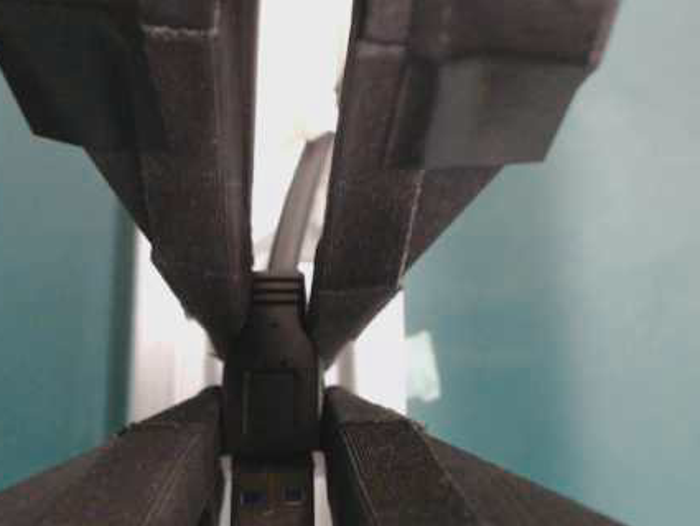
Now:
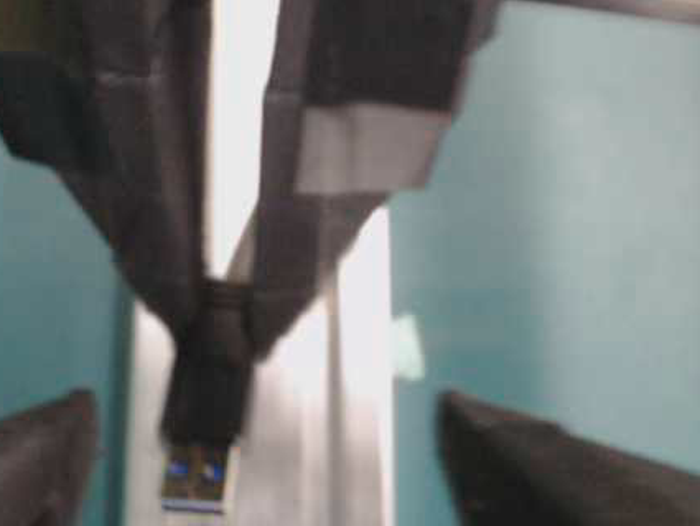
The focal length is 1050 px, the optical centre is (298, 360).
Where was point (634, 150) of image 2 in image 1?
[664, 152]
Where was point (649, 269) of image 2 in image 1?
[680, 280]
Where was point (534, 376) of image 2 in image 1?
[558, 395]
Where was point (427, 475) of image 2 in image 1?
hidden
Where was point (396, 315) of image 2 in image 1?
[410, 332]
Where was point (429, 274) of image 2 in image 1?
[445, 285]
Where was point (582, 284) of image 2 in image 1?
[608, 296]
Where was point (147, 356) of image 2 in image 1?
[146, 377]
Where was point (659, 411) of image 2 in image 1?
[691, 432]
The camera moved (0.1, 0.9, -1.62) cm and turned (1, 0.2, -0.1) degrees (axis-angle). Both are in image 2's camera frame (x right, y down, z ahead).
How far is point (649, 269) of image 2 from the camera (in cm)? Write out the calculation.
Match in image 1: (680, 280)
Lens distortion: small
With the camera's turn undone = (680, 280) rotated by (-1, -0.2, 0.1) degrees = (676, 299)
Shift in y = 299 - 269 = 30 px
Pixels from centre = 299 - 360 = -61 px
Depth = (focal length × move down - pixels from centre × move ahead) / shift = (1050 × 0.9 - (-61) × (-1.62)) / 30 = (945 - 98.82) / 30 = 846.18 / 30 = 28.2 cm
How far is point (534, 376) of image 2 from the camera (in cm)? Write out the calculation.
Match in image 1: (558, 395)
Lens distortion: small
With the camera's turn undone = (558, 395) rotated by (-1, -0.2, 0.1) degrees = (554, 414)
Shift in y = 414 - 376 = 38 px
Pixels from centre = 414 - 360 = 54 px
Depth = (focal length × move down - pixels from centre × move ahead) / shift = (1050 × 0.9 - 54 × (-1.62)) / 38 = (945 - (-87.48)) / 38 = 1032.48 / 38 = 27.2 cm
